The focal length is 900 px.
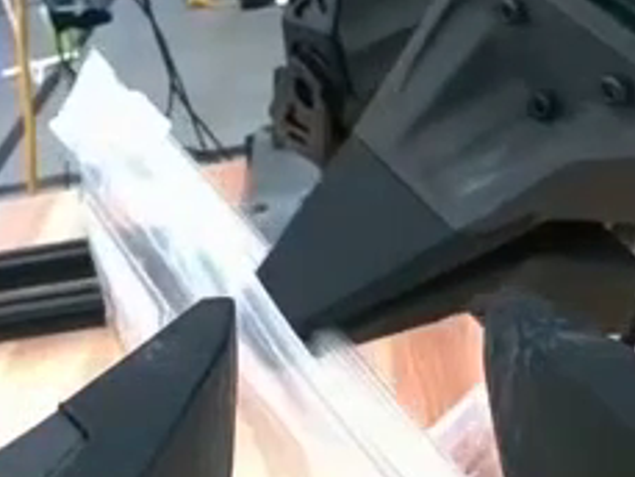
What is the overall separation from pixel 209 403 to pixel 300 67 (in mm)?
385

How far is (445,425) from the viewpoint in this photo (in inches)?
16.00

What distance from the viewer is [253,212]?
55.8 centimetres

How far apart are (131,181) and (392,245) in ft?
0.20

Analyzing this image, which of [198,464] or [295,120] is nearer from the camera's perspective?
[198,464]

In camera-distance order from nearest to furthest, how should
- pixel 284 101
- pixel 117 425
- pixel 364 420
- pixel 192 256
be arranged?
1. pixel 117 425
2. pixel 364 420
3. pixel 192 256
4. pixel 284 101

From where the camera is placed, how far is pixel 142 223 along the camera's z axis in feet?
0.58

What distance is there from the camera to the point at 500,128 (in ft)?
0.53

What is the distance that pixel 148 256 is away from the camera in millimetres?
173

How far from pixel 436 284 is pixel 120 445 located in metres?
0.10

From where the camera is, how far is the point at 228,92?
9.640ft

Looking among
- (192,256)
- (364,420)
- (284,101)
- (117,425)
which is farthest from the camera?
(284,101)

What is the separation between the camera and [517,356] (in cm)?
9.4

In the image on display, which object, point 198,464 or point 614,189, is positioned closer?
point 198,464

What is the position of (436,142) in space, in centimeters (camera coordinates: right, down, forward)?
(2.1, -1.7, 16.2)

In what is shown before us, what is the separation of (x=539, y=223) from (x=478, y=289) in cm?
1.8

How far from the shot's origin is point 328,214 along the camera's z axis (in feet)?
0.52

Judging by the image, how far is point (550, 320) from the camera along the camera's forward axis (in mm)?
96

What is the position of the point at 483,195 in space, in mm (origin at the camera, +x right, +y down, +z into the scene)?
(28, -8, 155)

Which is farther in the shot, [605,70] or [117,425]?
[605,70]

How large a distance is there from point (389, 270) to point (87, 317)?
404mm

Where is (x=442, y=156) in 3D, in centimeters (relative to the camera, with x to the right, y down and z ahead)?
(2.2, -1.5, 16.0)

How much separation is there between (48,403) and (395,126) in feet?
1.21
